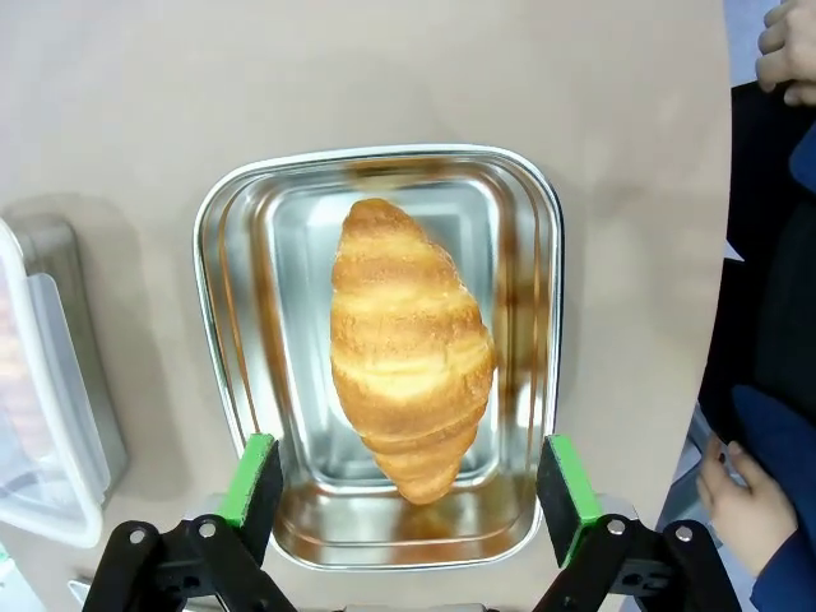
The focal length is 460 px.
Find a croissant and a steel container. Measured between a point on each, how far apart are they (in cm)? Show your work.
Croissant: at (411, 346), depth ≈ 16.9 cm
Steel container: at (522, 205), depth ≈ 16.7 cm
Gap across the image ≈ 6.7 cm
Depth gap = 16.9 - 16.7 = 0.2 cm
Straight-line distance = sqrt(gap across the image^2 + depth gap^2) = sqrt(6.7^2 + 0.2^2) = 6.7 cm
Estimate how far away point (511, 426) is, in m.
0.210
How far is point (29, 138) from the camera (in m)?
0.180
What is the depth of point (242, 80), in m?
0.178
